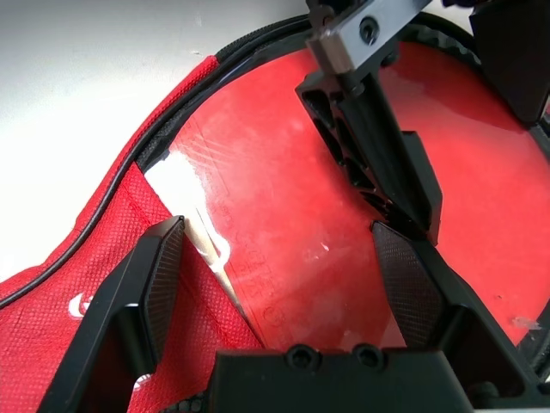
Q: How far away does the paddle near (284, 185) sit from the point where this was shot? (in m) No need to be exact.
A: 0.15 meters
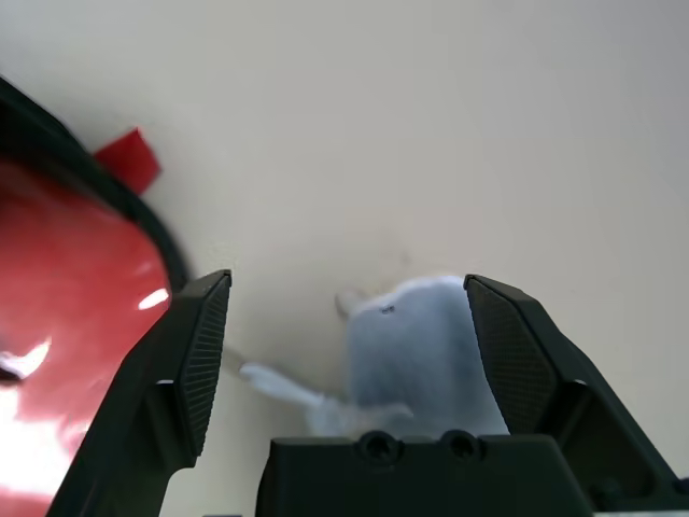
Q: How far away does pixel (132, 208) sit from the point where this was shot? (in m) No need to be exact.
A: 0.21 meters
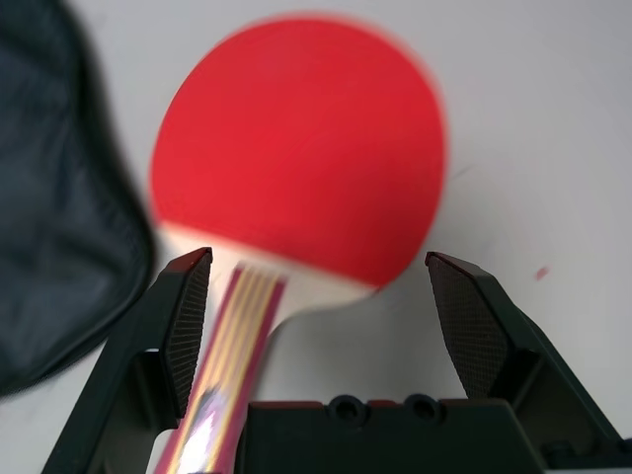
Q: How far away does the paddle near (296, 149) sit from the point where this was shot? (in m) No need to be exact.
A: 0.23 meters
